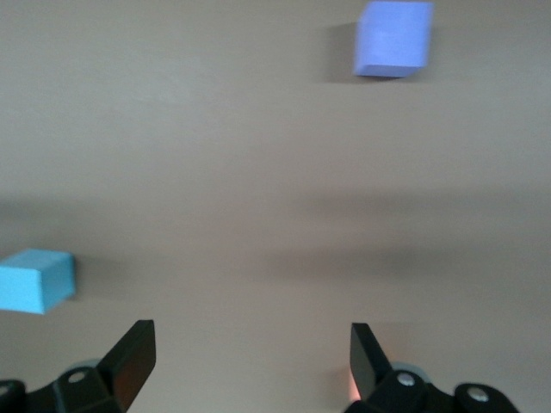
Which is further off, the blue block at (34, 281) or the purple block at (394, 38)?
blue block
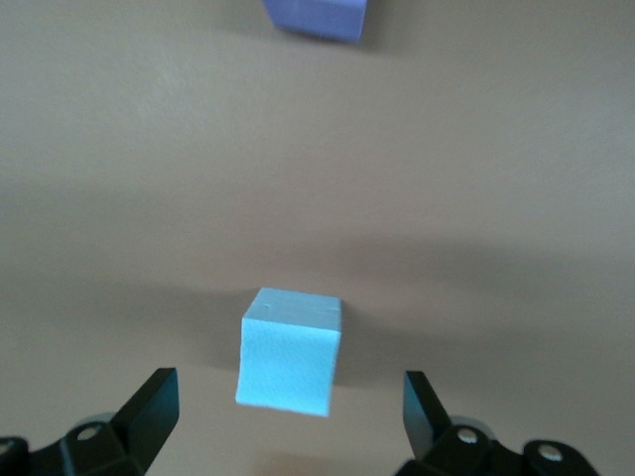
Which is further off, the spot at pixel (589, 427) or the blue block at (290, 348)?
spot at pixel (589, 427)
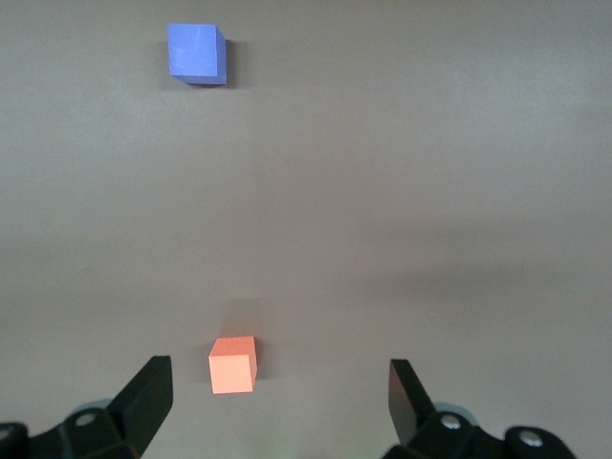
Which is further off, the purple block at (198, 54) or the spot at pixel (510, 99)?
spot at pixel (510, 99)
